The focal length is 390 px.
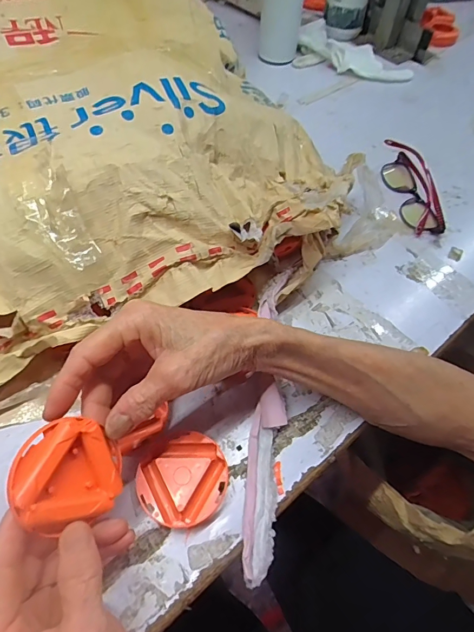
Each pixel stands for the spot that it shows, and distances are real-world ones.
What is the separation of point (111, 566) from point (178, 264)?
215 mm

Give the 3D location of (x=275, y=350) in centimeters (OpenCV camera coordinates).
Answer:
(2.6, 2.4, 26.7)

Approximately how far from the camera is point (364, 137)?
1.810 ft

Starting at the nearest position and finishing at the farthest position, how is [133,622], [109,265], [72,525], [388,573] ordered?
[72,525] → [133,622] → [109,265] → [388,573]

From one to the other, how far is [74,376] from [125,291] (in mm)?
90

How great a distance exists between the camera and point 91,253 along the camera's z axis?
28.1cm

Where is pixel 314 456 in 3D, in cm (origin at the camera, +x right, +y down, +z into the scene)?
(6.1, 11.0, 30.5)

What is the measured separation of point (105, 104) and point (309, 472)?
338 mm

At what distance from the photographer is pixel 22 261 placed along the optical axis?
0.918 feet

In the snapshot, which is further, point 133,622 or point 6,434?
point 6,434

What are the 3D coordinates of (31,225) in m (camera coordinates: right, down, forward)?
(-0.147, -0.065, 0.279)

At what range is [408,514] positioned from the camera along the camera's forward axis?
19.93 inches

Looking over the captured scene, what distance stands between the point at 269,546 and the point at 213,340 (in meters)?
0.15

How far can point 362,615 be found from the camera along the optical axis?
0.48m

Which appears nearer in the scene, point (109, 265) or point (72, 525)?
point (72, 525)

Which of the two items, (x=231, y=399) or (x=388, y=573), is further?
(x=388, y=573)

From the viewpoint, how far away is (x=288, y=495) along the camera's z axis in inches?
11.38

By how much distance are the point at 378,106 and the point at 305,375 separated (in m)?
0.53

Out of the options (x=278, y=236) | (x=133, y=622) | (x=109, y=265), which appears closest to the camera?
(x=133, y=622)

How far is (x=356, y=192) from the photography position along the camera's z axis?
46.9 centimetres

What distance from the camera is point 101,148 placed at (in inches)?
11.58

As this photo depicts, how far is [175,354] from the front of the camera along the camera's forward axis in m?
0.24

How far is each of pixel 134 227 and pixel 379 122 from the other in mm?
472
